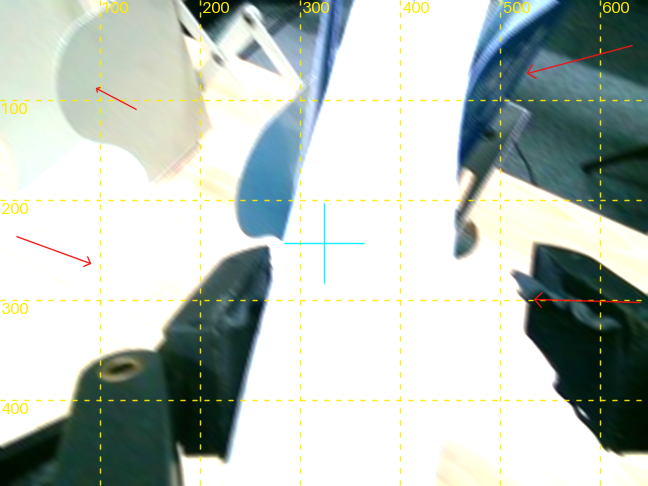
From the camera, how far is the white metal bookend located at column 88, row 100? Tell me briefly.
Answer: Somewhere near 10.9 inches.
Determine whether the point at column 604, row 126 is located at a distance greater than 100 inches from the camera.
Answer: nope
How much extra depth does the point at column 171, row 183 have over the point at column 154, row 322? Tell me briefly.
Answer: Looks like 2.5 inches.
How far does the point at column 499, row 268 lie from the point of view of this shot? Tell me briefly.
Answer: Estimated at 13.6 inches.
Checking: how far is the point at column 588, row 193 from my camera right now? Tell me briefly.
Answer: Roughly 45.6 inches from the viewpoint.
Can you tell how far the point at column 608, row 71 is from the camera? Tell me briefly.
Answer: About 55.0 inches.
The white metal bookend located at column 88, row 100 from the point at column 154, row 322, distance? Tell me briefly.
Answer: I'd say 6.1 inches.
